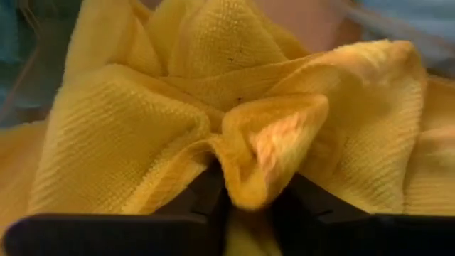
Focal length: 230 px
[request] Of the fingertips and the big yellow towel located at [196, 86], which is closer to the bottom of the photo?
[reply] The fingertips are closer to the bottom edge than the big yellow towel located at [196, 86].
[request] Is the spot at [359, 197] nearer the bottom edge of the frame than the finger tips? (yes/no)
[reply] Yes.
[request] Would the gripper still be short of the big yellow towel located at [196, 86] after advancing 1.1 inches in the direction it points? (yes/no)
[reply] no
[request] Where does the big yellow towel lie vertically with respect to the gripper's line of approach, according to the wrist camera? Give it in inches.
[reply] Jog 1.4 inches up.
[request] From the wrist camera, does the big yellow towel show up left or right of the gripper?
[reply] Hmm, left.
